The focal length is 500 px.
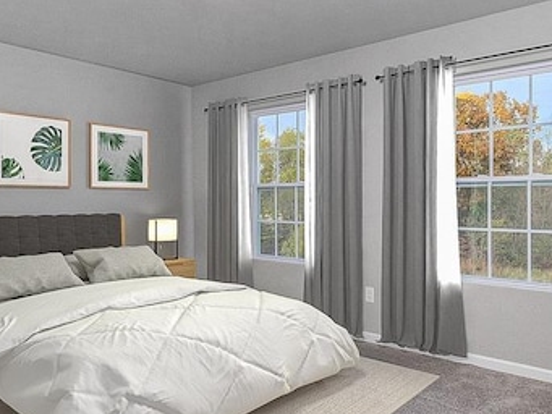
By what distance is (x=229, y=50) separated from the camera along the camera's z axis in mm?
4421

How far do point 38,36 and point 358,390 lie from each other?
3.62m

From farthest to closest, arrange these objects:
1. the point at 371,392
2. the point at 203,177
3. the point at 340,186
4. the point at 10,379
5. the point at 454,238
the point at 203,177
the point at 340,186
the point at 454,238
the point at 371,392
the point at 10,379

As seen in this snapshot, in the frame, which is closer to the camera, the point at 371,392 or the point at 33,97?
the point at 371,392

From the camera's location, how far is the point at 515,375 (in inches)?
129

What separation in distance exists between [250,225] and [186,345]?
8.76ft

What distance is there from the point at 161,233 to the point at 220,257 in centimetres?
66

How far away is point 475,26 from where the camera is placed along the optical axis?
3.54m

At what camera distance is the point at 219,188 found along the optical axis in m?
5.29

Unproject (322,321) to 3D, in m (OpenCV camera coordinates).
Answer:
(0.31, 0.73, 3.18)

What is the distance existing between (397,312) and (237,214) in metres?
2.00

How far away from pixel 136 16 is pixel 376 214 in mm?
2368

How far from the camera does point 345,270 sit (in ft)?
14.0

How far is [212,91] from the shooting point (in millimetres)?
5525

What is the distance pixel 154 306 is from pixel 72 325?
1.53 ft

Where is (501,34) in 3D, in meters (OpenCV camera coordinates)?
(1.60, -1.23, 3.41)

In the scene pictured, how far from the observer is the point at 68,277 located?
12.8ft

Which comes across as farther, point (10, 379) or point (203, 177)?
point (203, 177)

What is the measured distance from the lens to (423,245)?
148 inches

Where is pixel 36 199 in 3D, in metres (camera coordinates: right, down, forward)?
(-2.07, -0.06, 4.57)

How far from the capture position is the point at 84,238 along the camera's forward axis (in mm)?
4677

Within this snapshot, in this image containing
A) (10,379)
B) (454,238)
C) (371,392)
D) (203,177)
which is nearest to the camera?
(10,379)

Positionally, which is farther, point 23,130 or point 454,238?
point 23,130
